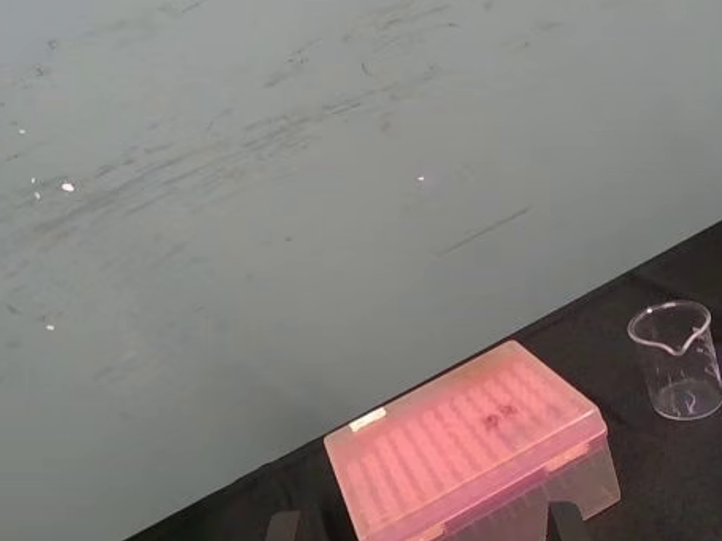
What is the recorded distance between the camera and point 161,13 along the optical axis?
0.550 metres

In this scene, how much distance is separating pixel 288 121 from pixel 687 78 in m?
0.452

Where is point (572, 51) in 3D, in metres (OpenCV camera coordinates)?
(0.220, -0.228, 0.648)

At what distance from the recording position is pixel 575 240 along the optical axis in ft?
2.306

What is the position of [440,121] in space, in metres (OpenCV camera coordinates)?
(0.080, -0.149, 0.632)

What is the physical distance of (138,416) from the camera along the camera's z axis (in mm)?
634

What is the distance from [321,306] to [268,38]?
10.21 inches

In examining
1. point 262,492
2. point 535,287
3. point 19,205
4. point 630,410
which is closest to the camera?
point 630,410

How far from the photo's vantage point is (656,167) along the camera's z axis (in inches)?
27.88

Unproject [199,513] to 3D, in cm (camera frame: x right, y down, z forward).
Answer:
(-11.0, 16.6, 43.1)

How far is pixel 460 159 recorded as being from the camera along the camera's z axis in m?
0.647

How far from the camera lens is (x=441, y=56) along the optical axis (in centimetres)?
61.6

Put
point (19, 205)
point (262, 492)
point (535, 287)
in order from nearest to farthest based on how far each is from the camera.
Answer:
point (262, 492)
point (19, 205)
point (535, 287)

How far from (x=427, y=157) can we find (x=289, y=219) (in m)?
0.152

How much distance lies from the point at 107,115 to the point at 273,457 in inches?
14.81

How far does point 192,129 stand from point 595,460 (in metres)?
0.452

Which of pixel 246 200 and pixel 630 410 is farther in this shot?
pixel 246 200

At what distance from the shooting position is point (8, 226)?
56.2cm

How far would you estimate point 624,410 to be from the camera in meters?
0.330

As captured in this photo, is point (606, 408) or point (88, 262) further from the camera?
point (88, 262)

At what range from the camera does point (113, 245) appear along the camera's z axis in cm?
58.6

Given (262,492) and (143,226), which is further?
(143,226)

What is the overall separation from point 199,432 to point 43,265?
0.220 m
